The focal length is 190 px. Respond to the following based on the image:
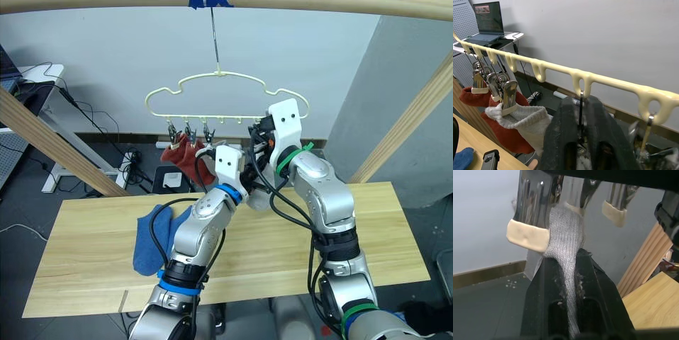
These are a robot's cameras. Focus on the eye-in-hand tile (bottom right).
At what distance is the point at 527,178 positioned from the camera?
78 mm

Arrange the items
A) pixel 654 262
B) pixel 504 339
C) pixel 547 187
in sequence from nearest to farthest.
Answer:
pixel 504 339, pixel 547 187, pixel 654 262

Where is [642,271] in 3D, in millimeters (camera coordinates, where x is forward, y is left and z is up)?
(402, -159, -34)

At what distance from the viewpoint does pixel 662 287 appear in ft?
1.416

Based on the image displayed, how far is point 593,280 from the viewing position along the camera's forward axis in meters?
0.070

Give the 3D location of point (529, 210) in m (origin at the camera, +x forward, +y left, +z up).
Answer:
(0.081, 0.016, 0.020)

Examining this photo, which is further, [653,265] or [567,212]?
[653,265]

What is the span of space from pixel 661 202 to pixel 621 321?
2.55 inches

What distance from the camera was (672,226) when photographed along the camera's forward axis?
79 mm

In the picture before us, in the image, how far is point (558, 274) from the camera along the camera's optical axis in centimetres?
7.4

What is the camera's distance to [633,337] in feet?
0.171

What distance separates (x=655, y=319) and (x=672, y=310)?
5.7 cm

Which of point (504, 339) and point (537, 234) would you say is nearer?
point (504, 339)

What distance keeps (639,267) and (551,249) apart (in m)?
0.360

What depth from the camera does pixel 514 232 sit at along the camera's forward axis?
0.277ft

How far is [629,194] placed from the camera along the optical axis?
131 mm

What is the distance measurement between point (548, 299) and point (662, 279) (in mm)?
461

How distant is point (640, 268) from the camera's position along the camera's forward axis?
40.5cm

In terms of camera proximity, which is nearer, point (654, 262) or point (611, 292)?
point (611, 292)

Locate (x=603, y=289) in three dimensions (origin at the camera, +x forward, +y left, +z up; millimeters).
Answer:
(67, -13, -12)

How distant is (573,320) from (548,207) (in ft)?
0.156

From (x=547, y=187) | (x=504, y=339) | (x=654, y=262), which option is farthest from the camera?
(x=654, y=262)
